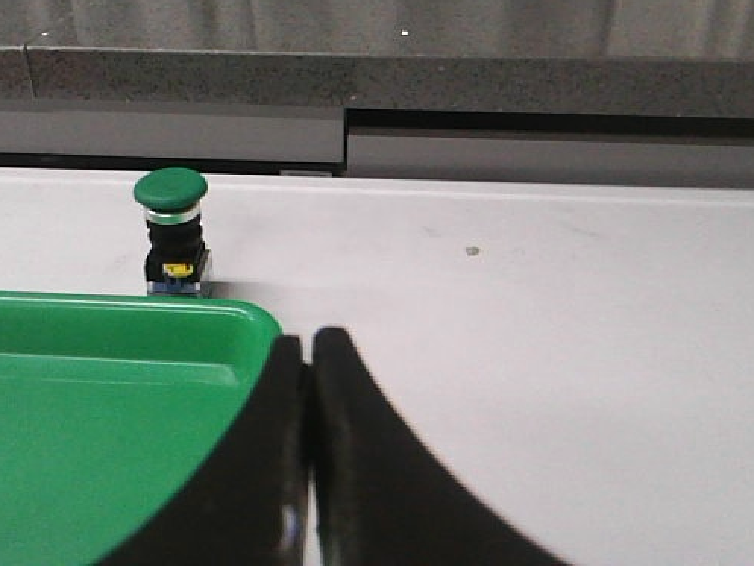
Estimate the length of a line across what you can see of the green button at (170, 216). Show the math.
Actual size ≈ 6.6 cm
Opposite edges: (169, 169), (172, 293)
Apparent size = √((172 - 169)² + (293 - 169)²) = 124 px
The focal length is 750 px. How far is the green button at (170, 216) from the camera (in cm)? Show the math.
Distance from the camera = focal length × actual size / apparent size = 750 × 6.6 / 124 = 39.9 cm
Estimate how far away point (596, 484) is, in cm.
31.1
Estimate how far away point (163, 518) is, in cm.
6.8
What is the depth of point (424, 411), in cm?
34.8
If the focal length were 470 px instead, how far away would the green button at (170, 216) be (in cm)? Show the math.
Distance from the camera = focal length × actual size / apparent size = 470 × 6.6 / 124 = 25.0 cm
